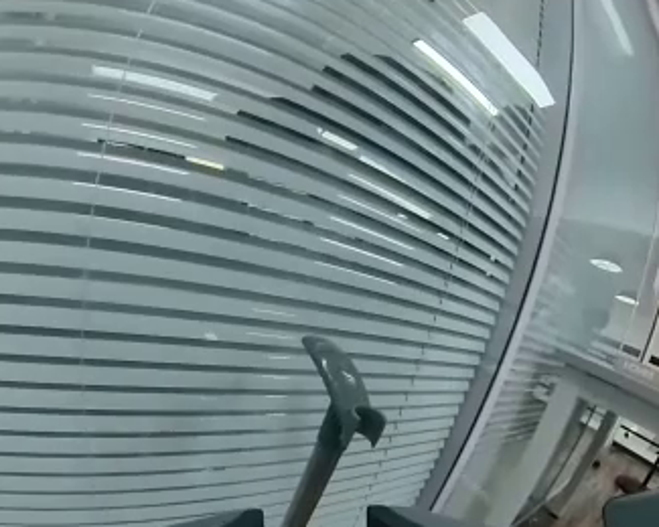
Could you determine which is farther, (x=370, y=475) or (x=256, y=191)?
(x=370, y=475)

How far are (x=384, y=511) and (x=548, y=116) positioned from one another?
608 mm

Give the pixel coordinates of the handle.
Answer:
[337,388]

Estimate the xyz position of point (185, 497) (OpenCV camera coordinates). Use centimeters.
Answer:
(-15.0, 22.8, 22.8)

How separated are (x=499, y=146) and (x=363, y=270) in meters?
0.27

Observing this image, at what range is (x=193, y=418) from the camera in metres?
0.24

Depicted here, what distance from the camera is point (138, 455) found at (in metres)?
0.21

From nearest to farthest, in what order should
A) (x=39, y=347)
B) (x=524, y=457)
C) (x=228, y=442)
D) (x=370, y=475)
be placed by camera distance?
(x=39, y=347) → (x=228, y=442) → (x=370, y=475) → (x=524, y=457)

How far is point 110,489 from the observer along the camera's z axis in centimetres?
19.0

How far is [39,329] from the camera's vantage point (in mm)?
175

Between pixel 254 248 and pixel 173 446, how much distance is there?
19.8 centimetres

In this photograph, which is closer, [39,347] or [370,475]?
[39,347]

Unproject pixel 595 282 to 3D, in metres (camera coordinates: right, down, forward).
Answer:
(0.648, 0.002, 0.636)

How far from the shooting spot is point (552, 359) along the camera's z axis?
0.54 metres

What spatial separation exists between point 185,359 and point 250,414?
87 mm

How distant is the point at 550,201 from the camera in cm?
44.0

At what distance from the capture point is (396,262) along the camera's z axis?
33.7 cm

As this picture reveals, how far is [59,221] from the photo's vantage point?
184 millimetres
